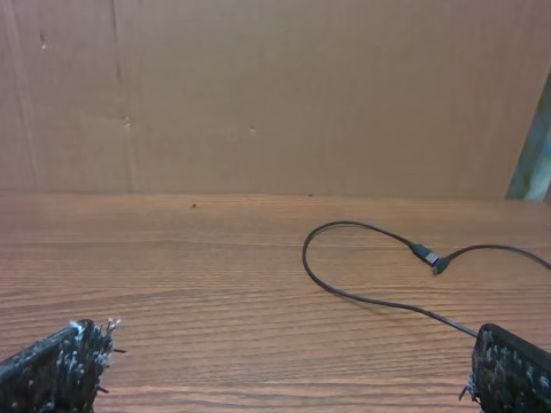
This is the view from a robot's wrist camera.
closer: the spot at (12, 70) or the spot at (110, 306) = spot at (110, 306)
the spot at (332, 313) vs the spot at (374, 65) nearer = spot at (332, 313)
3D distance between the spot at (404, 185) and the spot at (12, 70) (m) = 0.634
